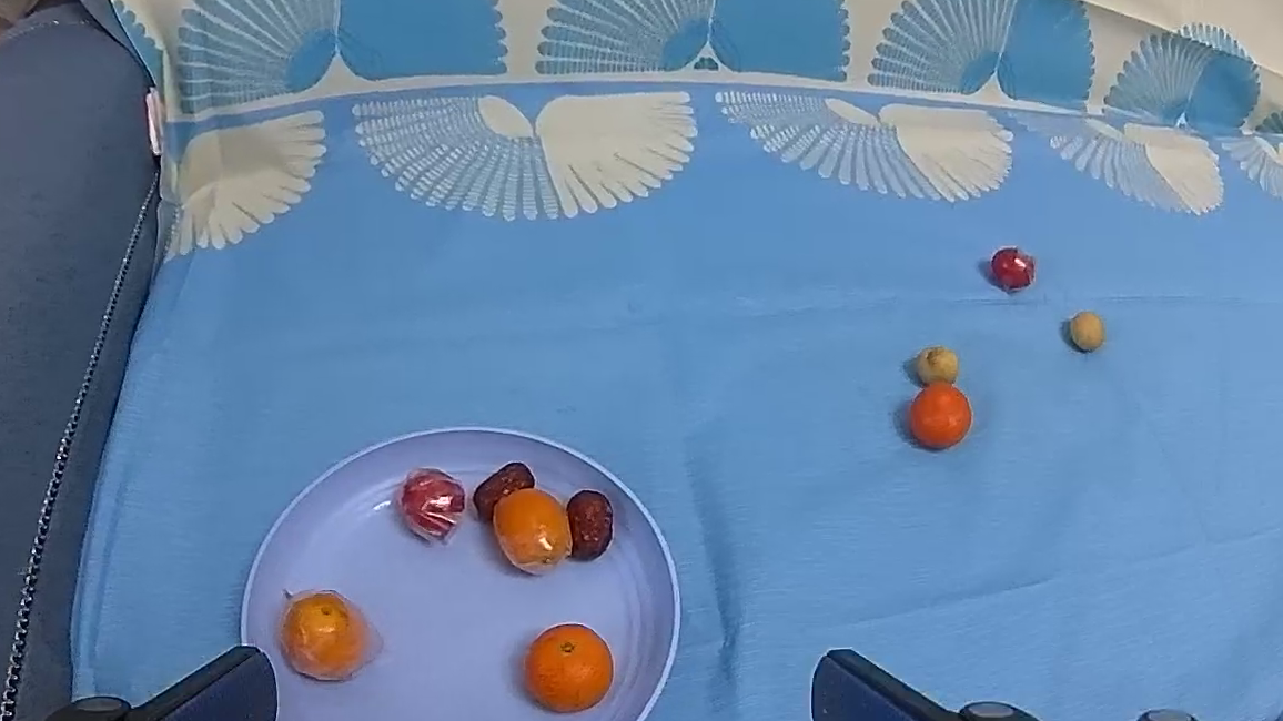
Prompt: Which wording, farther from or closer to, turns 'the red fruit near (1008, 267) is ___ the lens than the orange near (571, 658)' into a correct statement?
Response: farther from

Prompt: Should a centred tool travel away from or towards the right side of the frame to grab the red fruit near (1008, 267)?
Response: towards

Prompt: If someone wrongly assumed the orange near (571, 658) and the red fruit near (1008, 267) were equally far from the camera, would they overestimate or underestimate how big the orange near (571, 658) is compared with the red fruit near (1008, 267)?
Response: overestimate

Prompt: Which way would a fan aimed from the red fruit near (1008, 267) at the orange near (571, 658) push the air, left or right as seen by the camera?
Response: left

